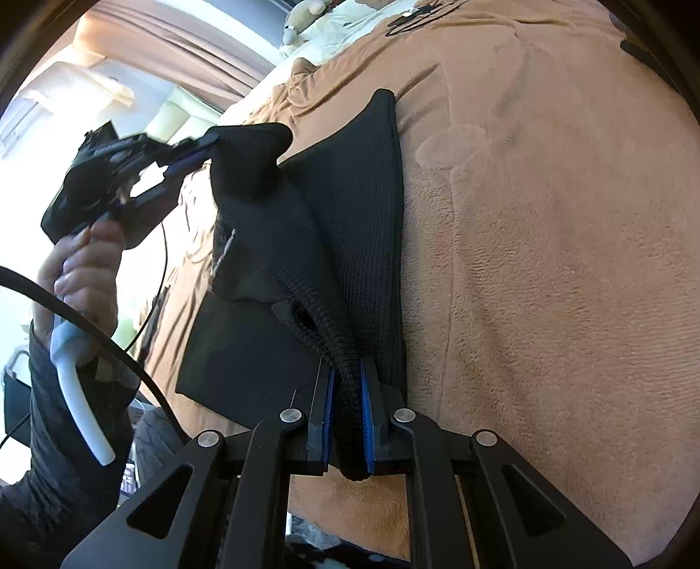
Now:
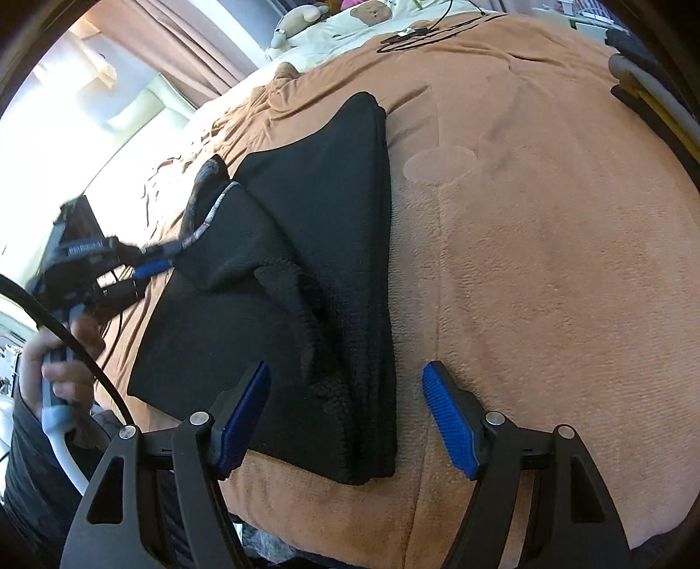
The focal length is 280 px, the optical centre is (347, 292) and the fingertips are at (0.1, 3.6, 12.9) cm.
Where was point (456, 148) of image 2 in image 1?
[466, 127]
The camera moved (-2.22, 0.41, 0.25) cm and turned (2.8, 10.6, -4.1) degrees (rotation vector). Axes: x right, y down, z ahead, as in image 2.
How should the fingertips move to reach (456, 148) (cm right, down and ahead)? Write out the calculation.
Same point in image 1: (466, 127)
Lens distortion: too large to triangulate
Depth by eye ≈ 20.0 cm
Right of the camera ≈ 9.2 cm
Down from the camera ≈ -12.1 cm
From the fingertips = (right, down, depth) − fingertips = (9.2, -12.1, 20.0) − (0.1, 3.6, 12.9) = (9.1, -15.7, 7.1) cm
Between the fingers? no
